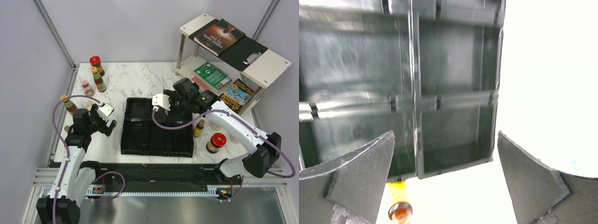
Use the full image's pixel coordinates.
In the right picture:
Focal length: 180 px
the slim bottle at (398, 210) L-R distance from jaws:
6.6 centimeters left
